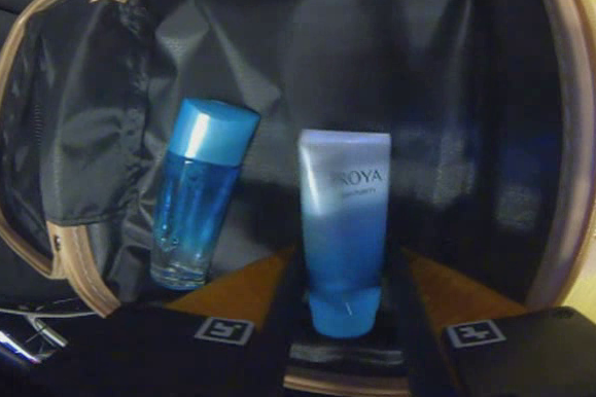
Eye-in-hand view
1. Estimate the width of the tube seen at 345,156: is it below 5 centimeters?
Yep.
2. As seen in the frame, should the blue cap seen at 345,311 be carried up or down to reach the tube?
up
